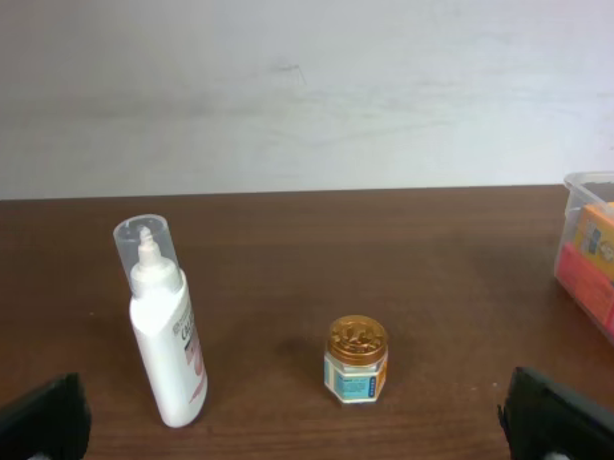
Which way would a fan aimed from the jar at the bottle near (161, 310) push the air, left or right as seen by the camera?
Left

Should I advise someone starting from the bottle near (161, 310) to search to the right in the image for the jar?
Yes

